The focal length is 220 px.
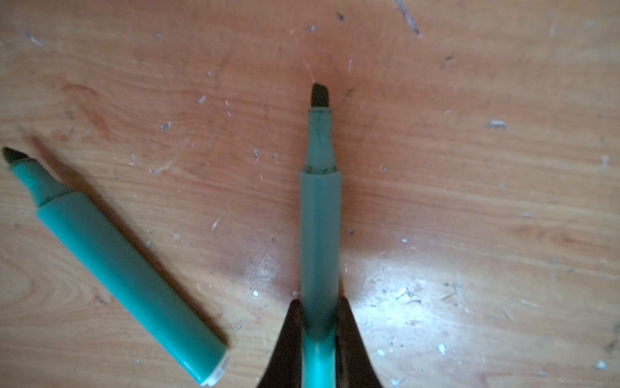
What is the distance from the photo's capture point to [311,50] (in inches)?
2.93

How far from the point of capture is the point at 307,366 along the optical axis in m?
0.065

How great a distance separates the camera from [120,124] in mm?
87

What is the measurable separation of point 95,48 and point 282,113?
0.074 m

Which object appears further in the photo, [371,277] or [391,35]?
[371,277]

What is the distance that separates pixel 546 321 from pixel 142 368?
19.7cm

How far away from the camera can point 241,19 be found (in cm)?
7.4

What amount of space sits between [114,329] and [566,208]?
8.24 inches

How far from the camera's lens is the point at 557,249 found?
8.3cm

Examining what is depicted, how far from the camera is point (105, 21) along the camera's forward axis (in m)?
0.078

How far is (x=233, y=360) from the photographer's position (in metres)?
0.111

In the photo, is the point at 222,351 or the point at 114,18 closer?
the point at 114,18

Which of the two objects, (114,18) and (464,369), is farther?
(464,369)

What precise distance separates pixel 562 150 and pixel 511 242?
0.034m

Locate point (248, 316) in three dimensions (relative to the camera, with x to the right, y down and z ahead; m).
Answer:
(-0.032, 0.058, 0.104)

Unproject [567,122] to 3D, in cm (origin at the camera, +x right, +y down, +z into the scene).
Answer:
(8.5, -2.0, 7.3)

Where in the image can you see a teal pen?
[320, 218]

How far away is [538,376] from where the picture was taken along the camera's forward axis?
97 mm
